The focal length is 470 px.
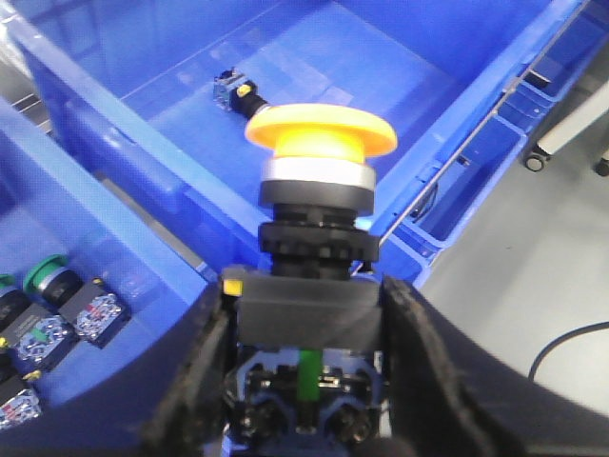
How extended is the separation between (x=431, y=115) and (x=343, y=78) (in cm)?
11.8

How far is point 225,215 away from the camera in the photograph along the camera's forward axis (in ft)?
0.905

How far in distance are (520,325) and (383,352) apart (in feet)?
4.602

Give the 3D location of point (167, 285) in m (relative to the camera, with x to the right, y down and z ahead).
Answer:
(-0.072, 0.041, 0.246)

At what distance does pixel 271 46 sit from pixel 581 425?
1.891ft

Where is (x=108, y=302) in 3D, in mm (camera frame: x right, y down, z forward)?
(-151, 73, 362)

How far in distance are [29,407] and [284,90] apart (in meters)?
0.399

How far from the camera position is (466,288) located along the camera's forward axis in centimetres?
140.4

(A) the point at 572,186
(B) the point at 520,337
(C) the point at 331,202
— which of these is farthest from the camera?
(A) the point at 572,186

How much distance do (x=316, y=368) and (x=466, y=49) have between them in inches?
22.09

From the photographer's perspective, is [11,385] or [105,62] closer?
[11,385]

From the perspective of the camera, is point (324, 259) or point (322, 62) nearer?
point (324, 259)

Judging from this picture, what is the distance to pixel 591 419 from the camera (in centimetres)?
6.4

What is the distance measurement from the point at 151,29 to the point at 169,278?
0.321m

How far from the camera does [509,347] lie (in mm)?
1304

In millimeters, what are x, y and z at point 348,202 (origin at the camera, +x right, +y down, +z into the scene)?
(10, -1, 110)

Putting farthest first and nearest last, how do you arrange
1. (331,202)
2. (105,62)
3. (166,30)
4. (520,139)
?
1. (520,139)
2. (166,30)
3. (105,62)
4. (331,202)

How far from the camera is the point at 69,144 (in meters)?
0.405

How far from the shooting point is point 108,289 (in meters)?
0.370

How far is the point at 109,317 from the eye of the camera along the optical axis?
358mm

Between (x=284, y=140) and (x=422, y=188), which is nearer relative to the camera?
(x=284, y=140)

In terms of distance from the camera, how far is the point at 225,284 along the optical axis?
11.4 cm

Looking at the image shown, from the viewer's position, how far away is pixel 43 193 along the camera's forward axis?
1.038 ft
